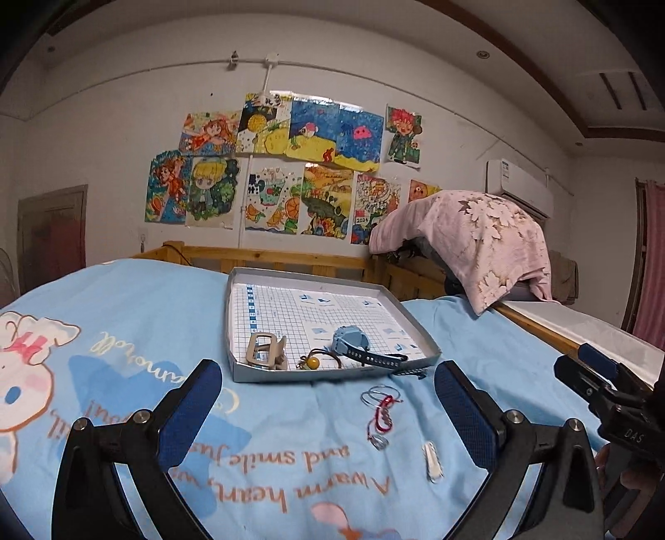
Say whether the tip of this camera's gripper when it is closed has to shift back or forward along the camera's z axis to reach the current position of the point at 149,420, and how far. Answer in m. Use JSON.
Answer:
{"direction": "back", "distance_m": 0.073}

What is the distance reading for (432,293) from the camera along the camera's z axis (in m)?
0.92

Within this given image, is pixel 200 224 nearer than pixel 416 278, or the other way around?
pixel 416 278

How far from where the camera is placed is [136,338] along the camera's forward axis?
0.25 m

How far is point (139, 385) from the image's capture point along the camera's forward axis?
20.7cm

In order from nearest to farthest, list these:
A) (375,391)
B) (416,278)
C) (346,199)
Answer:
(375,391) → (416,278) → (346,199)

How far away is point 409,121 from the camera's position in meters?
1.20

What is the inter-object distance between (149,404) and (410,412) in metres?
0.30

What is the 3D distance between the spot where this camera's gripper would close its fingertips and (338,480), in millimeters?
141

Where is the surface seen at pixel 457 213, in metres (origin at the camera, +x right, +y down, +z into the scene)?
(0.404, -0.240, 0.705)

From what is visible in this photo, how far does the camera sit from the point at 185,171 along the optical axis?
3.407ft

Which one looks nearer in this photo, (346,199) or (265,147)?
(265,147)

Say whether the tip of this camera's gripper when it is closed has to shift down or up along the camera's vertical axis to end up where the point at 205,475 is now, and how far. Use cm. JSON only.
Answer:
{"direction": "down", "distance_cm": 12.8}

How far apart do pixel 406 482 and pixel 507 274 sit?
0.62 metres

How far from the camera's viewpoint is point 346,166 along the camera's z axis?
1.22 metres

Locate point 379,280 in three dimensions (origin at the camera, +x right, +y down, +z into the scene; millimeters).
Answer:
(267, -48, 1313)

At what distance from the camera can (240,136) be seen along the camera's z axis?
3.457ft

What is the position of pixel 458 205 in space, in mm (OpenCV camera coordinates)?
(417, -268, 712)

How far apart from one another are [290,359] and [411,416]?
18.6 cm

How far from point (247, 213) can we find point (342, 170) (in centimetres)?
52.6

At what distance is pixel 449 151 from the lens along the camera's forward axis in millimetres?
1305

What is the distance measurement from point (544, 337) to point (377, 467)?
1.695 feet

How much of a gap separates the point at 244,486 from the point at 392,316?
46.0 centimetres

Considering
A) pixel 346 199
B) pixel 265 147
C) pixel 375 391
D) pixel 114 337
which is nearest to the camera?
pixel 114 337

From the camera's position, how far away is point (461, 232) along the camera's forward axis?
2.197ft

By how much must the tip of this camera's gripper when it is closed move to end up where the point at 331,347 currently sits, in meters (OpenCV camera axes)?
(0.005, 0.058, 0.273)
